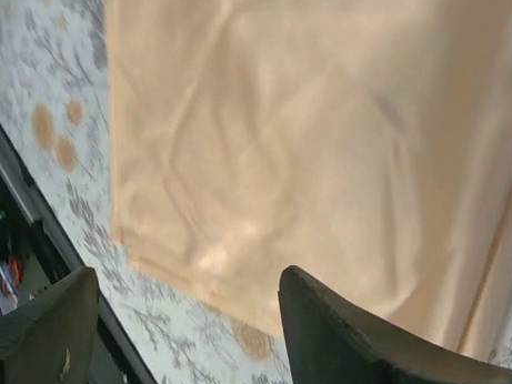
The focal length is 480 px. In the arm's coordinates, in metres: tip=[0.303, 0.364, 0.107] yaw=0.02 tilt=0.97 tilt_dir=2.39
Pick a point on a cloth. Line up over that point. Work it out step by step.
Cloth: at (344, 77)
Where the gripper would land: (354, 213)
Gap right in the picture ≈ -0.009 m
Gap up in the picture ≈ 0.059 m
Picture right, in the arm's axes = (cos(yaw), sin(yaw)) = (cos(0.02), sin(0.02)) = (1.000, 0.020)
Picture up, in the arm's axes = (-sin(yaw), cos(yaw)) = (-0.020, 1.000)
Move = gap right × picture right + gap up × picture up = -0.009 × (1.000, 0.020) + 0.059 × (-0.020, 1.000) = (-0.010, 0.059) m
New position = tip + move = (0.303, 0.364) + (-0.010, 0.059) = (0.293, 0.423) m
Distance to move = √((-0.010)² + 0.059²) = 0.060 m
Lined up already (within 0.02 m)? 0.060 ≥ 0.02, so no
